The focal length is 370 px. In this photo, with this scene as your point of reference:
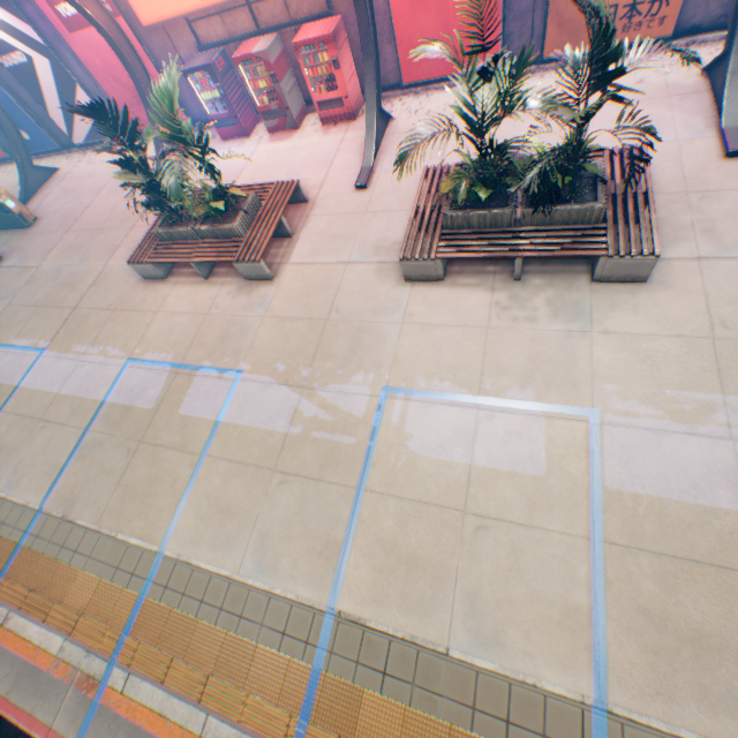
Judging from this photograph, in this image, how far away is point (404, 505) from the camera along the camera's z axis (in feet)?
17.0

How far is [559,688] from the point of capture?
388 cm

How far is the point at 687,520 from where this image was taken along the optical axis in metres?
4.26

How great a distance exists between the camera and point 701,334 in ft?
17.1

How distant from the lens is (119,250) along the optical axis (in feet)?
35.1

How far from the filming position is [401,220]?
26.5 feet

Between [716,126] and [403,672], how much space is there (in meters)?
10.6

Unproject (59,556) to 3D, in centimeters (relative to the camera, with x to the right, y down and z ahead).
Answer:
(-528, 320, 630)

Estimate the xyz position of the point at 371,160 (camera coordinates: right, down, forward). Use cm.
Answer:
(7, -517, 917)

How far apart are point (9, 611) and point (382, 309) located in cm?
803

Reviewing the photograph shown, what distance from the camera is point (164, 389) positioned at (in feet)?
24.7

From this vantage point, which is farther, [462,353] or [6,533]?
[6,533]

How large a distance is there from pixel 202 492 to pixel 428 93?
11524mm

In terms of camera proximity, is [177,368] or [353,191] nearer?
[177,368]

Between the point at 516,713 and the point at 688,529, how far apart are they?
110 inches

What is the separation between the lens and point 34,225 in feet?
43.2

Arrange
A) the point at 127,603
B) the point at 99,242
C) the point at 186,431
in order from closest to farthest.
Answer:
1. the point at 127,603
2. the point at 186,431
3. the point at 99,242

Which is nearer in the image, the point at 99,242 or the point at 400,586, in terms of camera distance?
the point at 400,586

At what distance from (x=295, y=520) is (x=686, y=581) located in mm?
4767

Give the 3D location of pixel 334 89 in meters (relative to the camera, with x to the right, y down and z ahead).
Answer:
(-0.94, -7.69, 10.15)

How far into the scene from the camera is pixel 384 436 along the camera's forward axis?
5746 millimetres

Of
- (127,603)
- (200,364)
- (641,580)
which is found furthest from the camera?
(200,364)

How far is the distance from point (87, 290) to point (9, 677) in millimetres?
8538
